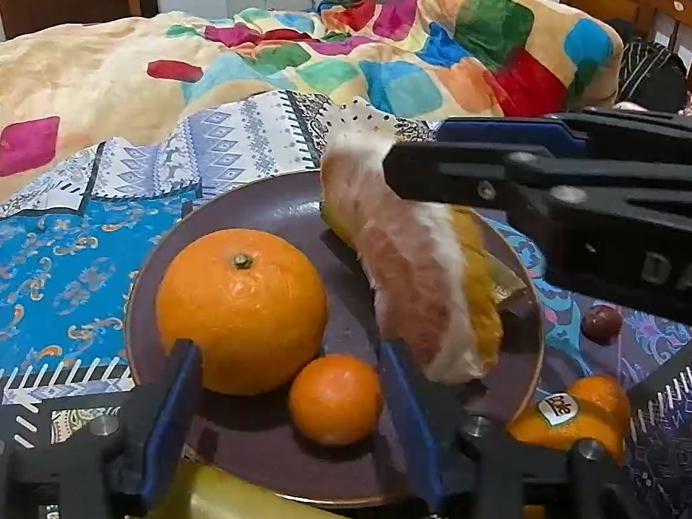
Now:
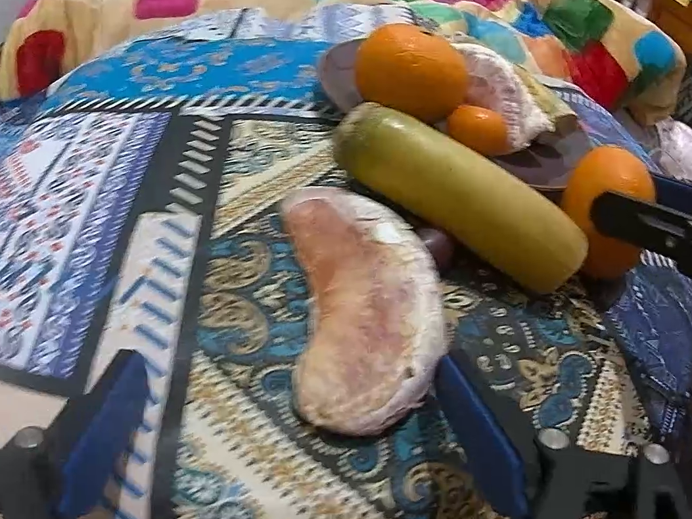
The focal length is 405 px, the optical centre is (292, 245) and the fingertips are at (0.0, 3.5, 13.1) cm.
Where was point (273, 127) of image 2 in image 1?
[88, 423]
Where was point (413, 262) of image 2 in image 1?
out of view
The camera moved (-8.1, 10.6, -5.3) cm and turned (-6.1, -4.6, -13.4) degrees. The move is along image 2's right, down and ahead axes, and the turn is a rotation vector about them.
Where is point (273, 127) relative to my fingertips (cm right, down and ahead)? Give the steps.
In image 1: (88, 423)
Lens distortion: too large to triangulate
Depth ≈ 21.8 cm
Right of the camera ≈ -1.1 cm
Down from the camera ≈ -6.5 cm
From the fingertips = (right, down, depth) - fingertips = (-1.1, -6.5, 21.8) - (0.0, 3.5, 13.1) = (-1.1, -10.0, 8.7) cm
Is that point where the fingertips would close? no
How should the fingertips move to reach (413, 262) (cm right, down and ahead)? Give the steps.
In image 1: out of view, so can't triangulate
Depth ≈ 12.1 cm
Right of the camera = (x - centre x) · depth / focal length = (413 - 292) · 12.1 / 405 = 3.6 cm
Down from the camera = (y - centre y) · depth / focal length = (262 - 245) · 12.1 / 405 = 0.5 cm
From the fingertips = (right, down, depth) - fingertips = (3.6, 0.5, 12.1) - (0.0, 3.5, 13.1) = (3.6, -3.0, -1.0) cm
Is that point where the fingertips would close? no
